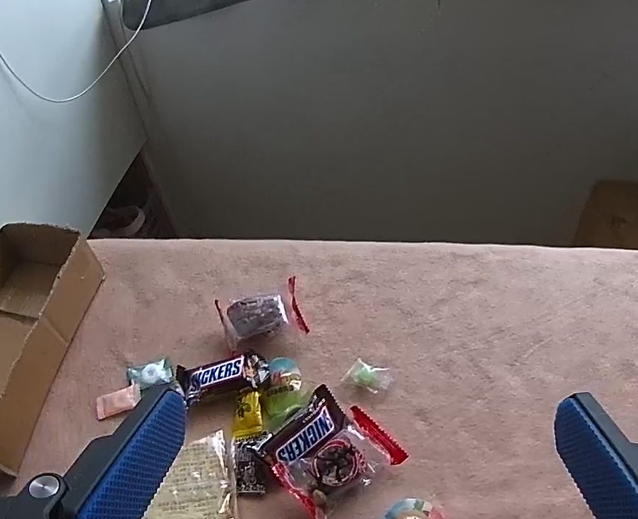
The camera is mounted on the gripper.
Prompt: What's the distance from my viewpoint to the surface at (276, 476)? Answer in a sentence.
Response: From the lens, the surface at (276, 476) is about 0.285 metres away.

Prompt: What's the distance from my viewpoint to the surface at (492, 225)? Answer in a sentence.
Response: From the lens, the surface at (492, 225) is about 0.959 metres away.

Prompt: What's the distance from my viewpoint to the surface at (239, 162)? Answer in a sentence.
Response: From the lens, the surface at (239, 162) is about 0.913 metres away.

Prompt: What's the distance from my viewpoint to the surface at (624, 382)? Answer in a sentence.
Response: From the lens, the surface at (624, 382) is about 0.304 metres away.

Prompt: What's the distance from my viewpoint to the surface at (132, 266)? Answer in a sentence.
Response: From the lens, the surface at (132, 266) is about 0.462 metres away.

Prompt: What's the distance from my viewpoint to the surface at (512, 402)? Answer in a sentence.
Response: From the lens, the surface at (512, 402) is about 0.316 metres away.

